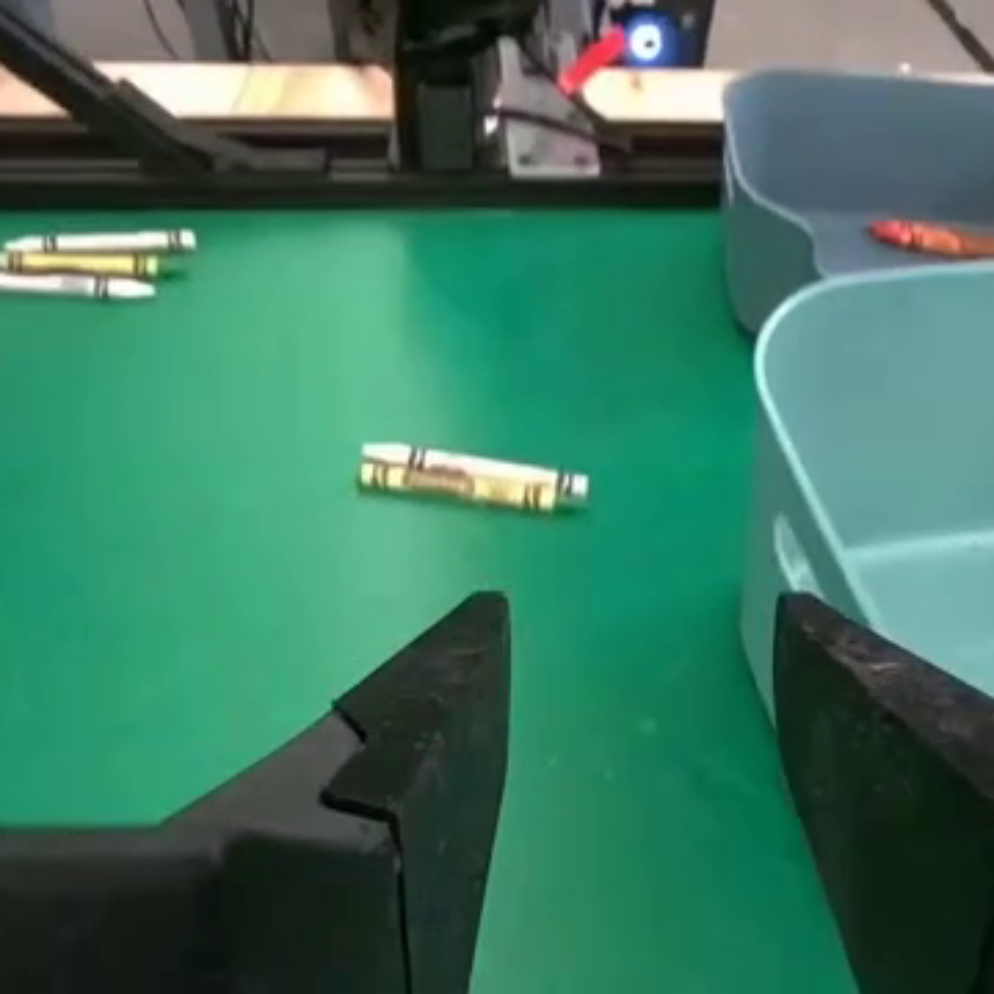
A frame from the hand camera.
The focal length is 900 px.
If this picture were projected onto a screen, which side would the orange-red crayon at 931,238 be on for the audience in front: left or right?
right
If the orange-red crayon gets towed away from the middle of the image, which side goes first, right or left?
right
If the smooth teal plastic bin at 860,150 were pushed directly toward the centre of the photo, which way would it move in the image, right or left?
left
